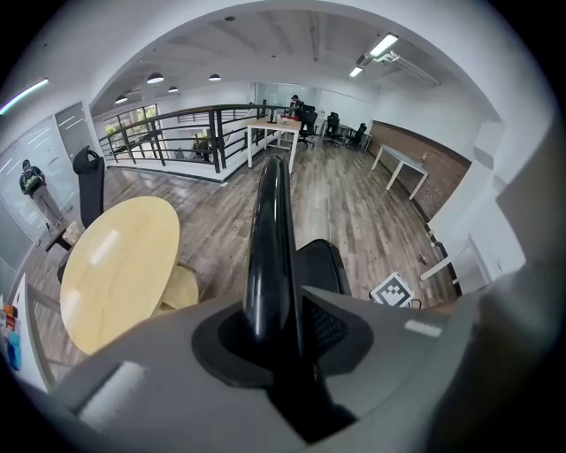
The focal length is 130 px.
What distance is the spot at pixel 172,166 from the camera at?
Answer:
It's roughly 189.4 cm from the lens.
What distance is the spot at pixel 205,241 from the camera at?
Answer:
It's roughly 112.8 cm from the lens.
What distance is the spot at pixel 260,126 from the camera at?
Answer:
It's roughly 171.0 cm from the lens.
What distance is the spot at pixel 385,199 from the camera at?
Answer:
It's roughly 209.9 cm from the lens.
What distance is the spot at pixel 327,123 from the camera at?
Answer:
It's roughly 387.7 cm from the lens.
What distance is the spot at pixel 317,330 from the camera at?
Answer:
It's roughly 6.9 cm from the lens.
